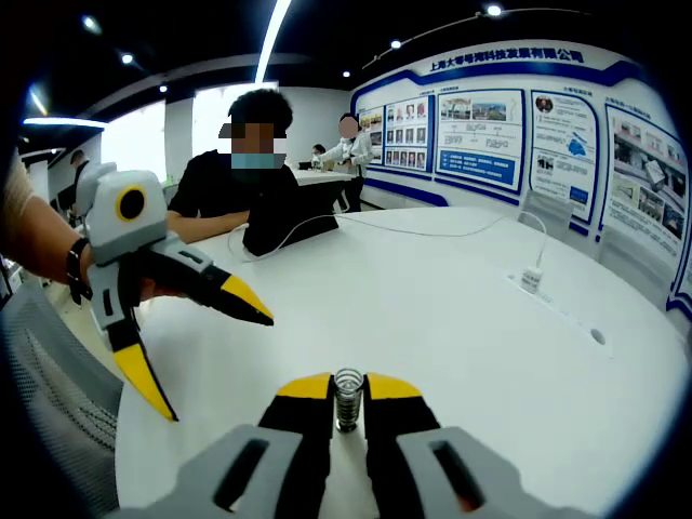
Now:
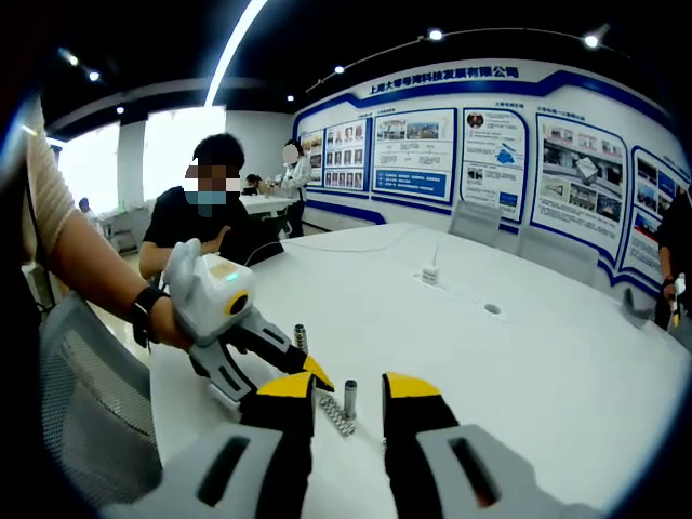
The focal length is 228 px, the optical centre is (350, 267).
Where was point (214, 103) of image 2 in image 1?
[265, 79]
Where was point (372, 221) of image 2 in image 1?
[435, 204]
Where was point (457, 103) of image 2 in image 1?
[524, 84]
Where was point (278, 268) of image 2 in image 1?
[331, 245]
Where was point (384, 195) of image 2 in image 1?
[448, 177]
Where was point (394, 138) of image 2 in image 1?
[459, 118]
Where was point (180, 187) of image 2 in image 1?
[215, 151]
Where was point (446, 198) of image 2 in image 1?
[514, 186]
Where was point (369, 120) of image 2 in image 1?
[431, 98]
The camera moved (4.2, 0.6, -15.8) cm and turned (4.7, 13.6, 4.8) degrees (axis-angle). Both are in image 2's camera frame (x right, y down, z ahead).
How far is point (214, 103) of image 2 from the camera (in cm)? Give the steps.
Match in image 1: (265, 79)
Lens distortion: too large to triangulate
Depth by eye ≈ 291.6 cm
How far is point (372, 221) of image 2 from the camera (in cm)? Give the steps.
Match in image 1: (435, 204)
Lens distortion: too large to triangulate
Depth by eye ≈ 307.6 cm
